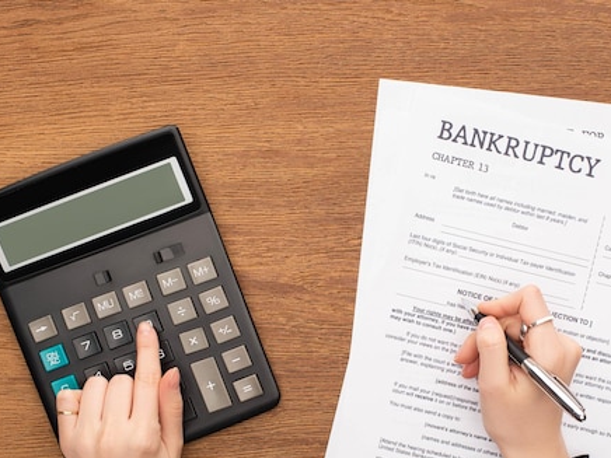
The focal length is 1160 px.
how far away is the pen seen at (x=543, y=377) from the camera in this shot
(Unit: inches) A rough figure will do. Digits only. 29
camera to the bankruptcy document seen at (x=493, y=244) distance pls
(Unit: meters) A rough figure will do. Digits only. 0.78
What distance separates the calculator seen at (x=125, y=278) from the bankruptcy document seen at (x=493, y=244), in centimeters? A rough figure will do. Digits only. 25
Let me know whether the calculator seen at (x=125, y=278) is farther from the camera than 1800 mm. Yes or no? no
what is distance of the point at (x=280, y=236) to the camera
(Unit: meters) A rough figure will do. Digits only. 0.78
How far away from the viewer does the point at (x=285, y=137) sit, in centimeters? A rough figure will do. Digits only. 78
